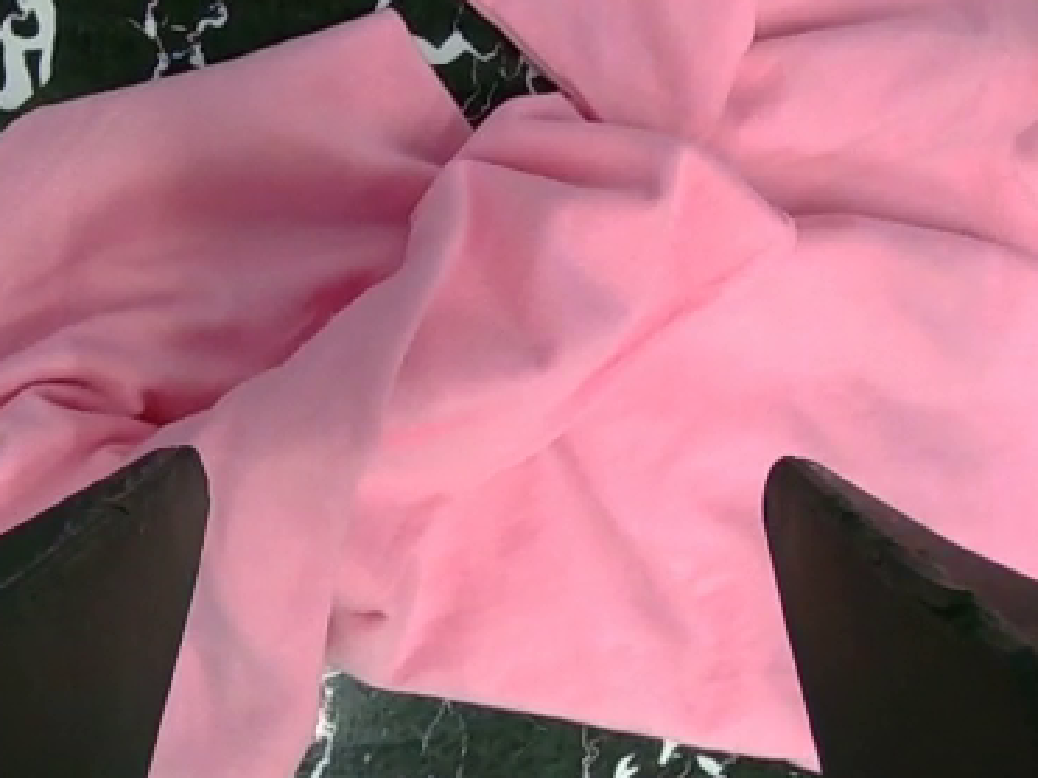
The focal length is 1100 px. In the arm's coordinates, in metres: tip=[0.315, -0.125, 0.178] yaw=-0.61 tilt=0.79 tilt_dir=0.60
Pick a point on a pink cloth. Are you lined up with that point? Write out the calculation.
Pink cloth: pixel (851, 18)
Where the gripper would land if lowered straight down: (368, 392)
Gap right in the image ≈ 0.171 m
Gap up in the image ≈ 0.094 m
Image right, in the arm's axes = (cos(yaw), sin(yaw)) = (cos(-0.61), sin(-0.61)) = (0.820, -0.573)
Image up, in the arm's axes = (-sin(yaw), cos(yaw)) = (0.573, 0.820)
Move = gap right · image right + gap up · image up = 0.171 · (0.820, -0.573) + 0.094 · (0.573, 0.820) = (0.194, -0.021) m
Goal = tip + move = (0.315, -0.125) + (0.194, -0.021) = (0.509, -0.146) m
Length of the move = √(0.194² + (-0.021)²) = 0.195 m
Lined up (within 0.02 m)? 0.195 ≥ 0.02, so no
